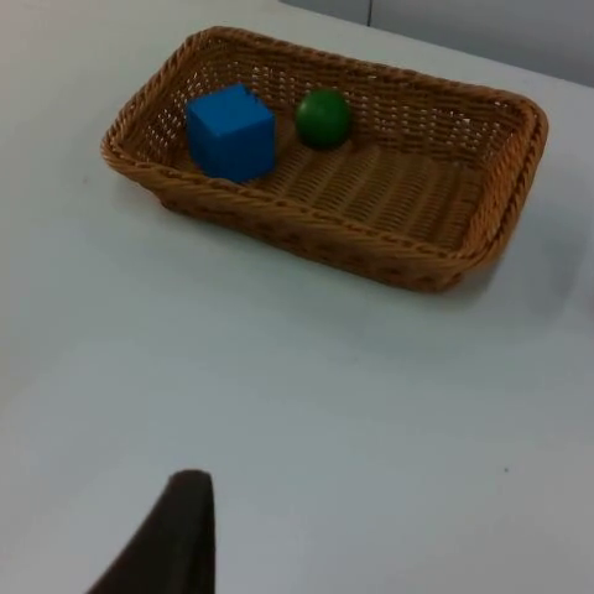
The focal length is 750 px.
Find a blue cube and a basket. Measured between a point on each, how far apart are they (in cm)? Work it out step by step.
Blue cube: at (229, 123), depth: about 54.1 cm
Basket: at (413, 204), depth: about 56.4 cm
Offset in the image plane: about 14.8 cm
Depth offset = 56.4 - 54.1 = 2.3 cm
Total distance = sqrt(offset in the image plane^2 + depth offset^2) = sqrt(14.8^2 + 2.3^2) = 15.0 cm
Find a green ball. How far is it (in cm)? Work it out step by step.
Pixel: (323, 118)
Edges: (323, 89), (323, 147)
Apparent size = 147 - 89 = 58 px
True size: about 4.4 cm
Distance from the camera = focal length * true size / apparent size = 750 * 4.4 / 58 = 56.9 cm
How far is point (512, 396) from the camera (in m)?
0.463
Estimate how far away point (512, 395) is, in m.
0.464
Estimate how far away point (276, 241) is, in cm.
54.0
